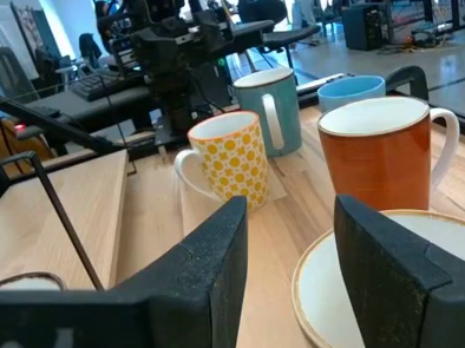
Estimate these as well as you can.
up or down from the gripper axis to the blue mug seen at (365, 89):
down
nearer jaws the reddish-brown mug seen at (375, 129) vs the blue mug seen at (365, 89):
the reddish-brown mug
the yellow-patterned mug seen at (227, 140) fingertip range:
313 mm
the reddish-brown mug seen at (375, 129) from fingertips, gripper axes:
right by 80 mm / down by 42 mm / forward by 197 mm
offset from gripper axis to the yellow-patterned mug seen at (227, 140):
left by 50 mm / down by 89 mm
